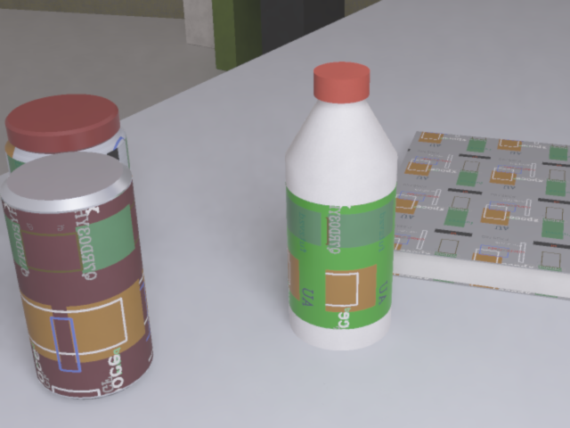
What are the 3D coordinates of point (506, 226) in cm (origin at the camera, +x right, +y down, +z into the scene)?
(15.2, 0.8, 58.3)

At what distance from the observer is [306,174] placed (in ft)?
1.483

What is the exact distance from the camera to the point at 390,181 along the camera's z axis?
18.18 inches

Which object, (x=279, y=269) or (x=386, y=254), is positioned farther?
(x=279, y=269)

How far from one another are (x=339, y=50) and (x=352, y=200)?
0.593 m

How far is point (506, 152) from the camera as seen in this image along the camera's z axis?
2.266ft

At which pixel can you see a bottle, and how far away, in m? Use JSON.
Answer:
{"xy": [340, 215], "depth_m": 0.456}

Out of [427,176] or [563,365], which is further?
[427,176]

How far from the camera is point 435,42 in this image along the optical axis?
3.390 ft

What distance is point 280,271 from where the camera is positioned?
22.71 inches

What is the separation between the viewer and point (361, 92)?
1.456 feet

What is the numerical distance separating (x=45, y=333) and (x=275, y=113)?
440 millimetres

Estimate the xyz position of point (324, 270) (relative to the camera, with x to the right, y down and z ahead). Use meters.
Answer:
(0.022, 0.032, 0.474)

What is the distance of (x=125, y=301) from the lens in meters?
0.445

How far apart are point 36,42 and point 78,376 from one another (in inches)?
128.75

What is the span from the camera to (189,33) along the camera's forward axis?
133.33 inches

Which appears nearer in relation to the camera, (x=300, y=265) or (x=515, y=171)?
(x=300, y=265)

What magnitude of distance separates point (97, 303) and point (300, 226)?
117mm
